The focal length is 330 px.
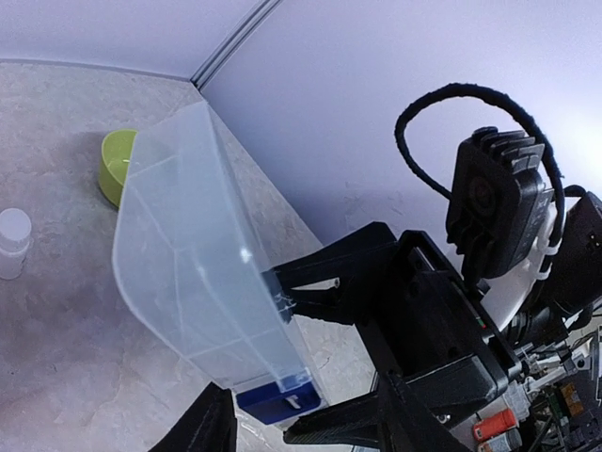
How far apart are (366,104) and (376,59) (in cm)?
10.3

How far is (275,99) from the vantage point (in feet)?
2.388

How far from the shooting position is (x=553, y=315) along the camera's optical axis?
0.167 metres

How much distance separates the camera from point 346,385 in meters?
0.450

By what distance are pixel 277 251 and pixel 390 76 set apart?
42.9 centimetres

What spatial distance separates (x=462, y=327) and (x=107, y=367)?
262mm

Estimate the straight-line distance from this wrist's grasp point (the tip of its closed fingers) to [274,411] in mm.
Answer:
13

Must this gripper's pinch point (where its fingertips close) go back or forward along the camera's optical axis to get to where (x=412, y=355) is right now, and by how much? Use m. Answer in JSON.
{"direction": "forward", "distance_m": 0.062}

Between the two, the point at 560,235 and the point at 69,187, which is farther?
the point at 69,187

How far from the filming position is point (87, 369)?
0.213 meters

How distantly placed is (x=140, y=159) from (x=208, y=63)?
79.0 cm

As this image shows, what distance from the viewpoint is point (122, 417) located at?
0.209m

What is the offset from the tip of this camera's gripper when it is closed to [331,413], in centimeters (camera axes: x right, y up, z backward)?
(0.9, -1.5, -1.0)

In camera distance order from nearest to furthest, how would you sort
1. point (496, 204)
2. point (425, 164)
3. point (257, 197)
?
point (496, 204) → point (257, 197) → point (425, 164)

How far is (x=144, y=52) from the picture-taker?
54.7 centimetres

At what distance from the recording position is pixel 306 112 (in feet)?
2.336

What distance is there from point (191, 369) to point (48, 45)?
1.693ft

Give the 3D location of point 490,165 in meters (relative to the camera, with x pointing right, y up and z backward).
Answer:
(0.062, 0.020, -0.097)

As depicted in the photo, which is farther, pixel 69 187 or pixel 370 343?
pixel 69 187

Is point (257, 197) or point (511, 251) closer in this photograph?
point (511, 251)

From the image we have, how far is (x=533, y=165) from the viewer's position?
9.0 centimetres

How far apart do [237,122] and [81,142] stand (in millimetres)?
468

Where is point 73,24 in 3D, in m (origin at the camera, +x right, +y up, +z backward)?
(-0.356, 0.316, -0.364)

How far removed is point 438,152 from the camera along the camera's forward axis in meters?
0.634

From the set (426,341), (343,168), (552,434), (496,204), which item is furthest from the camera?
(552,434)

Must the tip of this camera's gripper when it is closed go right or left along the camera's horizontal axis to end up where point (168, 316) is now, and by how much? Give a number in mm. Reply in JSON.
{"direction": "left", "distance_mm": 24}

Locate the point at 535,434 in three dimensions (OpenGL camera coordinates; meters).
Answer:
(2.688, -2.386, -2.620)
